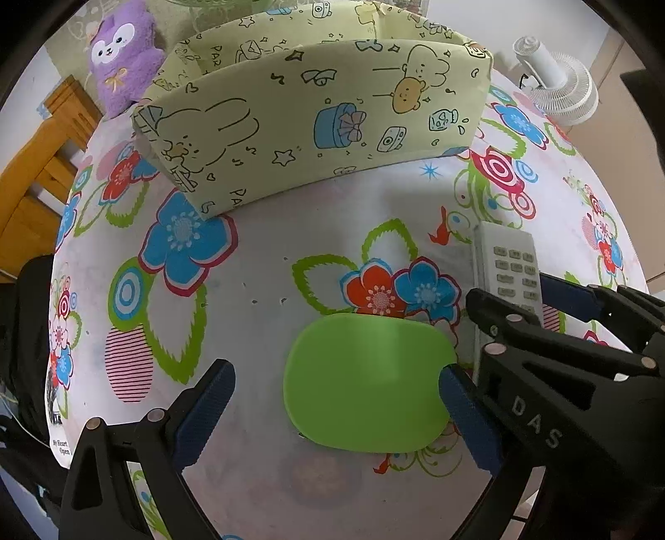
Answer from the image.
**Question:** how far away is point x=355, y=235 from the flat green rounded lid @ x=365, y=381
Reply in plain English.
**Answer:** As the crow flies, the flat green rounded lid @ x=365, y=381 to point x=355, y=235 is 8.5 centimeters.

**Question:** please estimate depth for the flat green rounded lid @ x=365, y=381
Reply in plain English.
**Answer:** The flat green rounded lid @ x=365, y=381 is at a depth of 12.3 centimeters.

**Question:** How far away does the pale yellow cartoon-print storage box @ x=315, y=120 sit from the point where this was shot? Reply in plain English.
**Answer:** The pale yellow cartoon-print storage box @ x=315, y=120 lies at roughly 10.8 centimeters from the camera.

